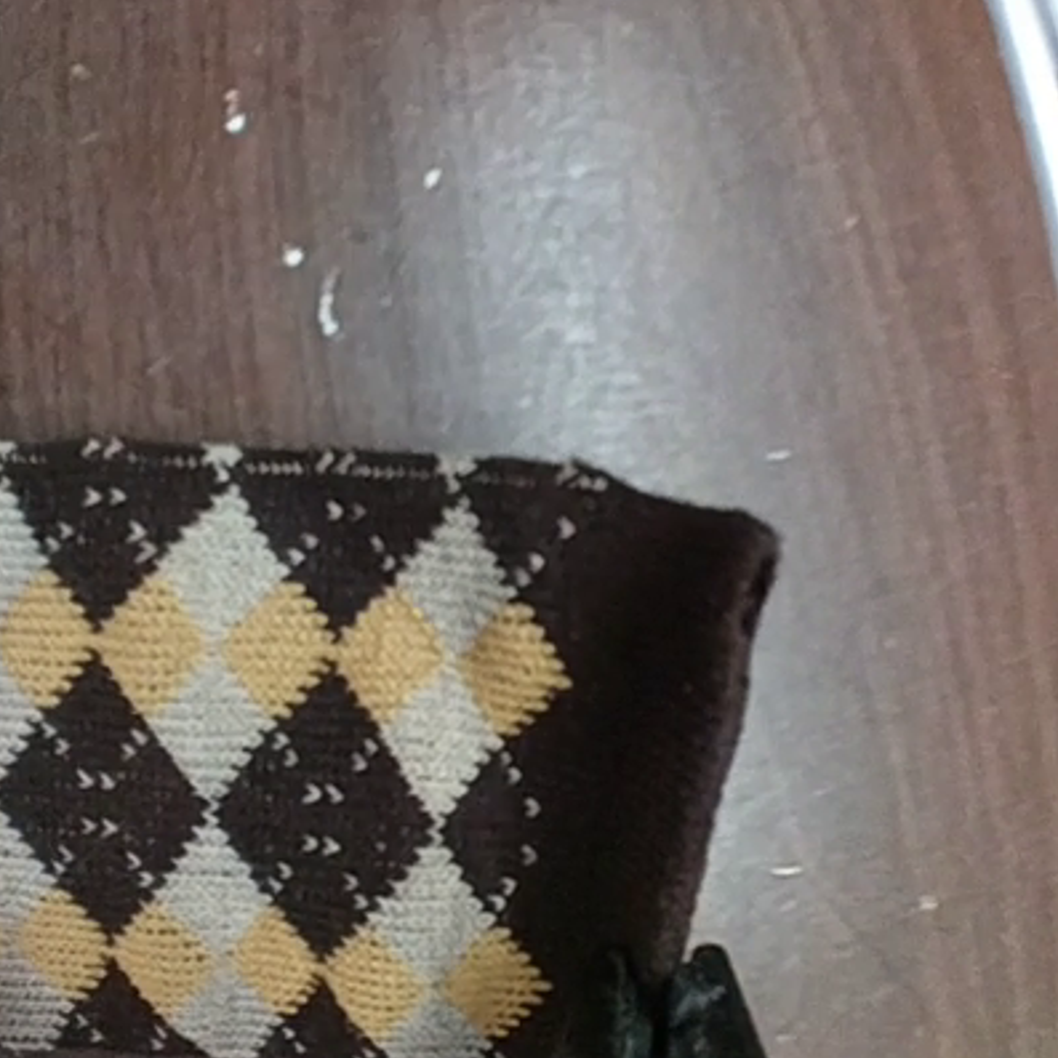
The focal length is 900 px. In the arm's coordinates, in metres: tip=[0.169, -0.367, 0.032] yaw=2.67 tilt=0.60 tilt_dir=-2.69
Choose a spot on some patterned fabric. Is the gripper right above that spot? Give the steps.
Patterned fabric: at (203, 750)
Spot straight below the gripper: (607, 932)
Gap right in the picture ≈ -0.049 m
Gap up in the picture ≈ 0.026 m
Picture right, in the arm's axes = (cos(yaw), sin(yaw)) = (cos(2.67), sin(2.67)) = (-0.891, 0.454)
Picture up, in the arm's axes = (-sin(yaw), cos(yaw)) = (-0.454, -0.891)
Move = gap right × picture right + gap up × picture up = -0.049 × (-0.891, 0.454) + 0.026 × (-0.454, -0.891) = (0.032, -0.045) m
New position = tip + move = (0.169, -0.367) + (0.032, -0.045) = (0.201, -0.412) m
Distance to move = √(0.032² + (-0.045)²) = 0.055 m
Lined up (within 0.02 m)? 0.055 ≥ 0.02, so no
